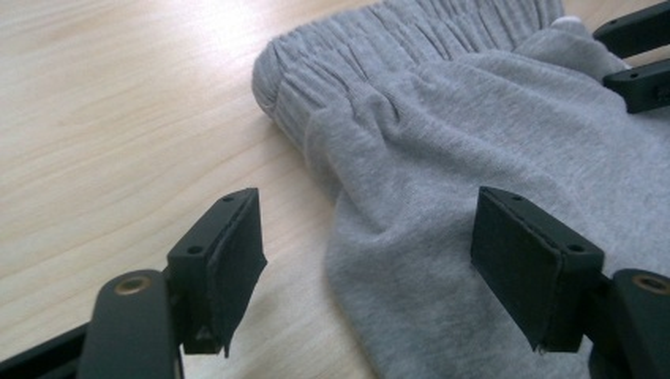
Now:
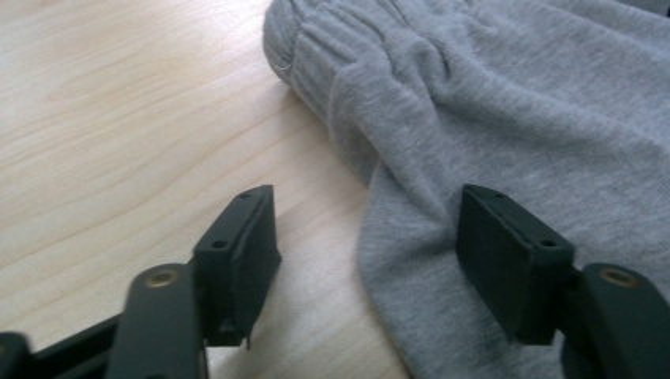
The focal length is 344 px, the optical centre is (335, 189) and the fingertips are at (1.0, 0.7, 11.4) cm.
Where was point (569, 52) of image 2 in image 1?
[493, 103]
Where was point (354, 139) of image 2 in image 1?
[325, 167]
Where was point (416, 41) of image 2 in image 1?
[372, 94]
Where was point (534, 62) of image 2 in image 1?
[466, 110]
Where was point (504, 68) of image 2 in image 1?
[443, 114]
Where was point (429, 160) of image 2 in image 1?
[380, 186]
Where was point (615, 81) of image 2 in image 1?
[529, 126]
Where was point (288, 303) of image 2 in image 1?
[268, 301]
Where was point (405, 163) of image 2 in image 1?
[358, 187]
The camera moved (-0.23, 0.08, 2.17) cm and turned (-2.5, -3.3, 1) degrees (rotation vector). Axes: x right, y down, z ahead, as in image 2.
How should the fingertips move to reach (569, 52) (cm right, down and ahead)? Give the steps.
Match in image 1: (493, 103)
Lens distortion: small
Without the rotation = (493, 103) rotated by (2.5, 3.3, -1) degrees = (518, 81)
Disparity in x = 518 - 569 = -51 px
Pixels from centre = 518 - 335 = 183 px
Depth = (focal length · move right - pixels from centre · move ahead) / disparity = (344 · (-0.23) - 183 · 2.17) / (-51) = (-79.12 - 397.11) / (-51) = -476.23 / (-51) = 9.3 cm
Right of the camera = (x - centre x) · depth / focal length = (569 - 335) · 9.3 / 344 = 6.3 cm
Down from the camera = (y - centre y) · depth / focal length = (52 - 189) · 9.3 / 344 = -3.7 cm
From the fingertips = (right, down, depth) - fingertips = (6.3, -3.7, 9.3) - (1.0, 0.7, 11.4) = (5.3, -4.4, -2.1) cm
Would closing now pinch that exact spot? no
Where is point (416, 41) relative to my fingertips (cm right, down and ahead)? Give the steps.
Match in image 1: (372, 94)
Lens distortion: small
Without the rotation = (372, 94) rotated by (2.5, 3.3, -1) degrees = (391, 76)
Disparity in y = 76 - 41 = 35 px
Pixels from centre = 76 - 189 = -113 px
Depth = (focal length · move down - pixels from centre · move ahead) / disparity = (344 · 0.08 - (-113) · 2.17) / 35 = (27.52 - (-245.21)) / 35 = 272.73 / 35 = 7.8 cm
Right of the camera = (x - centre x) · depth / focal length = (416 - 335) · 7.8 / 344 = 1.8 cm
Down from the camera = (y - centre y) · depth / focal length = (41 - 189) · 7.8 / 344 = -3.4 cm
From the fingertips = (right, down, depth) - fingertips = (1.8, -3.4, 7.8) - (1.0, 0.7, 11.4) = (0.8, -4.1, -3.6) cm
Would closing now pinch that exact spot? no
